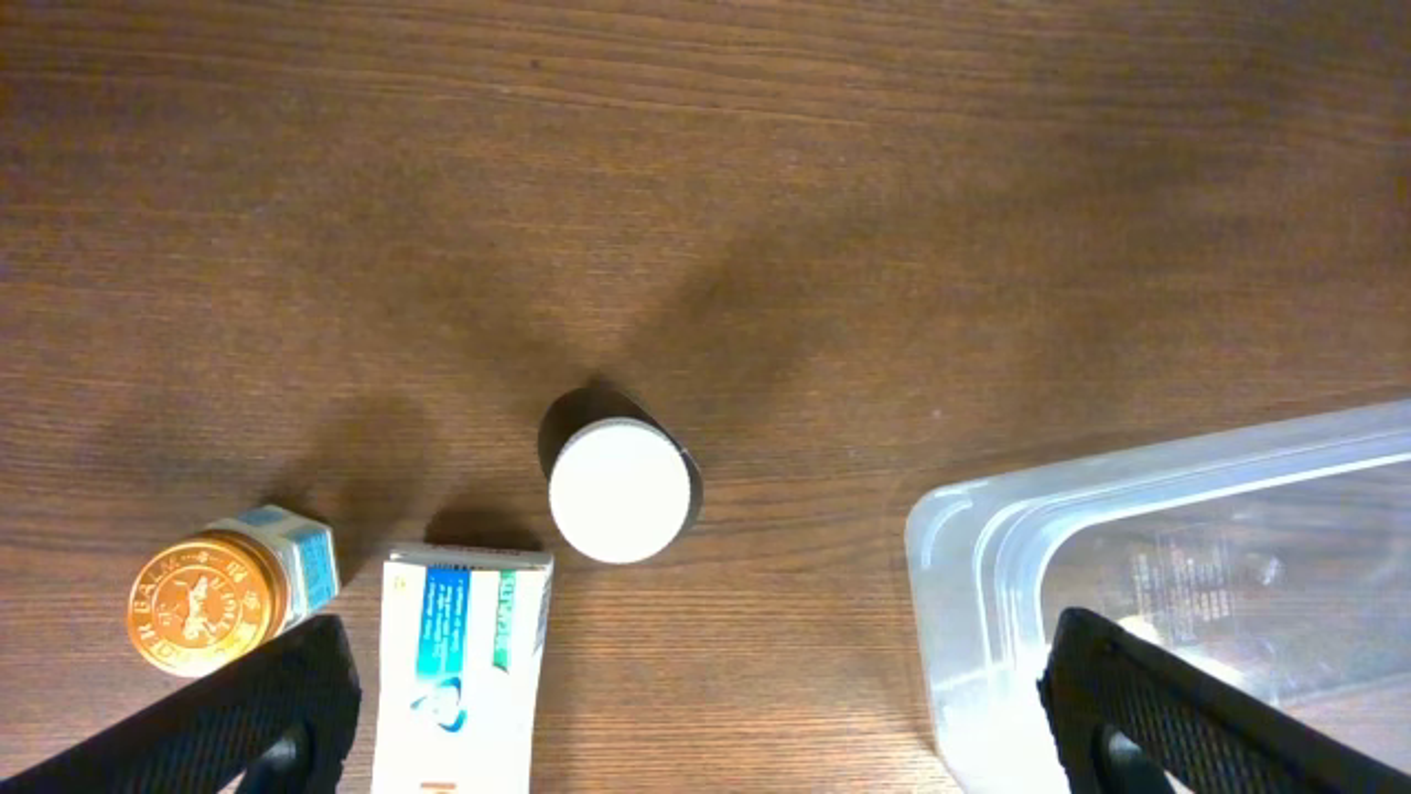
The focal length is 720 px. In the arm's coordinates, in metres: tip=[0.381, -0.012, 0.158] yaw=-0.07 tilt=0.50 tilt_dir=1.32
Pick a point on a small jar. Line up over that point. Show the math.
Small jar: at (243, 581)
Going straight down, the gripper lands at: (676, 561)
Offset right in the picture ≈ -0.117 m
Offset up in the picture ≈ -0.014 m
Picture right, in the arm's axes = (cos(yaw), sin(yaw)) = (cos(-0.07), sin(-0.07)) = (0.998, -0.070)
Picture up, in the arm's axes = (-sin(yaw), cos(yaw)) = (0.070, 0.998)
Move = offset right × picture right + offset up × picture up = -0.117 × (0.998, -0.070) + (-0.014) × (0.070, 0.998) = (-0.118, -0.006) m
New position = tip + move = (0.381, -0.012) + (-0.118, -0.006) = (0.263, -0.018) m
Distance to move = √((-0.118)² + (-0.006)²) = 0.118 m
Lined up before the move (within 0.02 m)? 0.118 ≥ 0.02, so no
